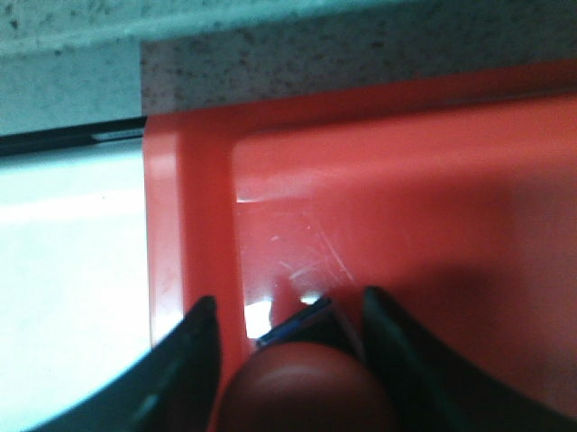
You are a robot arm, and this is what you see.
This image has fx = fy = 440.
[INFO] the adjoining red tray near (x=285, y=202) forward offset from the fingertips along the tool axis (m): 0.065
